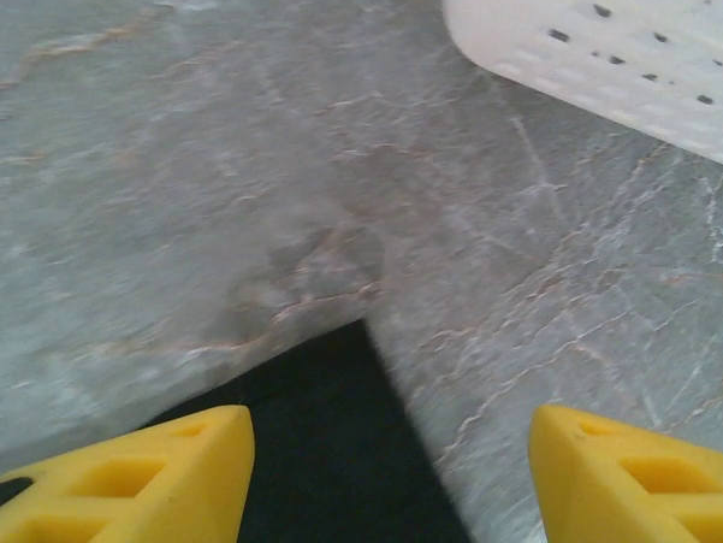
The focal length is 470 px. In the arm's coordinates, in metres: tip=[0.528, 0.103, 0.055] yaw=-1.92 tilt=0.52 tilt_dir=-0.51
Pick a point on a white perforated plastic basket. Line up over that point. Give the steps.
White perforated plastic basket: pixel (682, 84)
Spot straight below the gripper: (379, 388)
Gap right in the image ≈ 0.062 m
Gap up in the image ≈ 0.070 m
Image right, in the arm's axes = (cos(yaw), sin(yaw)) = (cos(-1.92), sin(-1.92)) = (-0.342, -0.940)
Image up, in the arm's axes = (-sin(yaw), cos(yaw)) = (0.940, -0.342)
Move = gap right × image right + gap up × image up = 0.062 × (-0.342, -0.940) + 0.070 × (0.940, -0.342) = (0.045, -0.082) m
Goal = tip + move = (0.528, 0.103) + (0.045, -0.082) = (0.573, 0.021) m
Distance to move = √(0.045² + (-0.082)²) = 0.094 m
Lined up already (within 0.02 m)? 0.094 ≥ 0.02, so no
